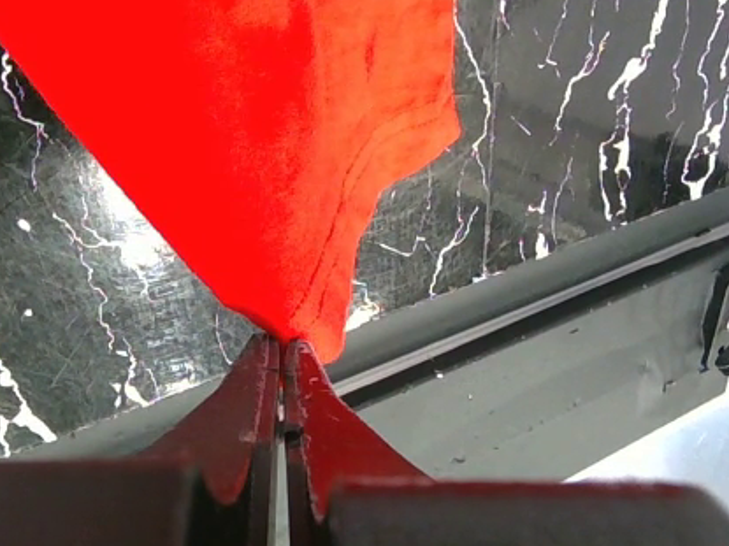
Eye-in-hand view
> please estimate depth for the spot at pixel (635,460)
approximately 0.462 m
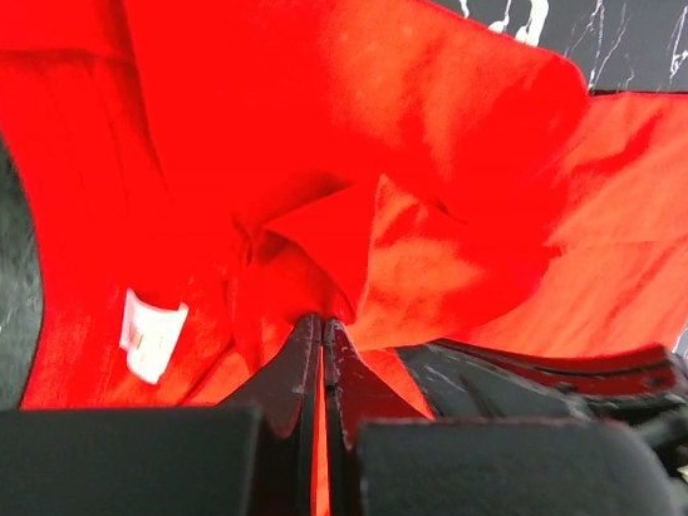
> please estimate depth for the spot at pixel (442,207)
approximately 0.231 m
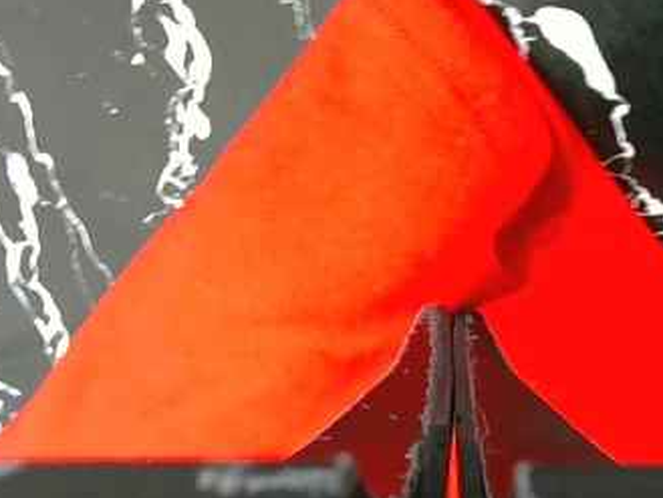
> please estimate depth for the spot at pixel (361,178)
approximately 0.207 m
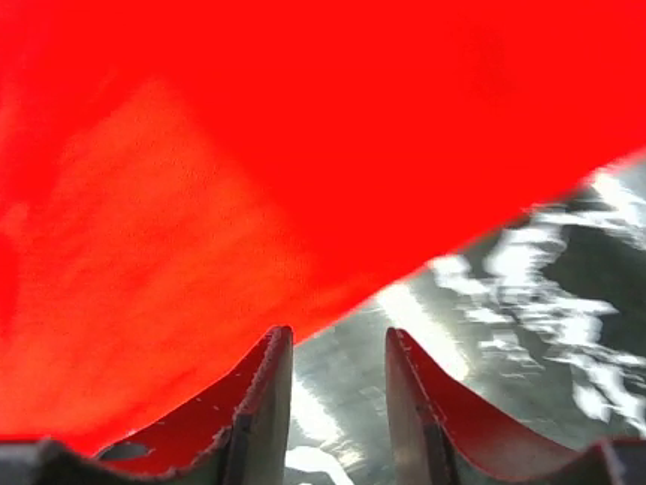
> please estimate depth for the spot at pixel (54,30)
approximately 0.219 m
